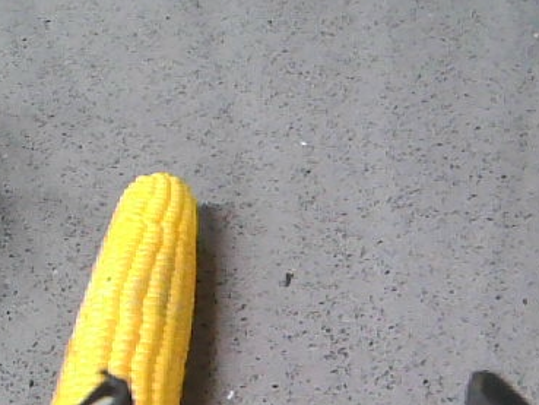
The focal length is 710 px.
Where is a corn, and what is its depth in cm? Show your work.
Pixel: (130, 337)
Edges: (77, 314), (188, 349)
Size in pixels = sqrt((188 - 77)**2 + (349 - 314)**2) = 116 px
Real size ~ 4.8 cm
Distance from the camera = focal length * real size / size in pixels = 710 * 4.8 / 116 = 29.4 cm
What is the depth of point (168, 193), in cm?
34.6
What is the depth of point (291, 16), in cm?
50.0
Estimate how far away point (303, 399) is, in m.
0.31
